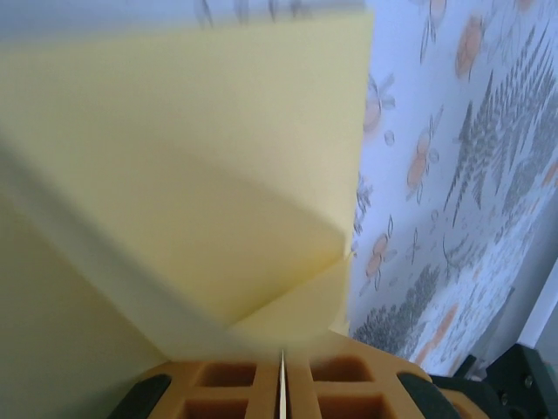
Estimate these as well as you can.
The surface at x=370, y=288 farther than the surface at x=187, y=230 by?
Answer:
0.07 m
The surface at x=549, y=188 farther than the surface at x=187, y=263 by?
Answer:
0.37 m
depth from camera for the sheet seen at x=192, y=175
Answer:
0.06 m
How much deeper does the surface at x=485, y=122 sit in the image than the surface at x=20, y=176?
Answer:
0.12 m
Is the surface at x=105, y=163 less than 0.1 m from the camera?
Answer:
Yes
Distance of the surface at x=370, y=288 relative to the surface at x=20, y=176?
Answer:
0.12 m
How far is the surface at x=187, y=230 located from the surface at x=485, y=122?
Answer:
0.15 m
